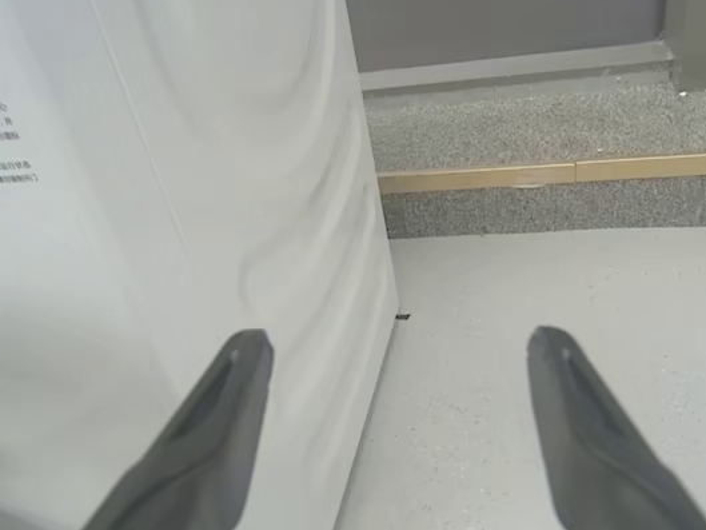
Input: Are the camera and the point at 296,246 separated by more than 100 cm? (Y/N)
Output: N
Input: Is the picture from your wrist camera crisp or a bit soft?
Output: It is a bit soft, with the gripper's fingers looking blurry.
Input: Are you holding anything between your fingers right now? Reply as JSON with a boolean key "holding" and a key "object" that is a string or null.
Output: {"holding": false, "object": null}
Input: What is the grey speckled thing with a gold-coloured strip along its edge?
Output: A step
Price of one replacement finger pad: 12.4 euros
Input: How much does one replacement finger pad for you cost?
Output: 12.4 euros
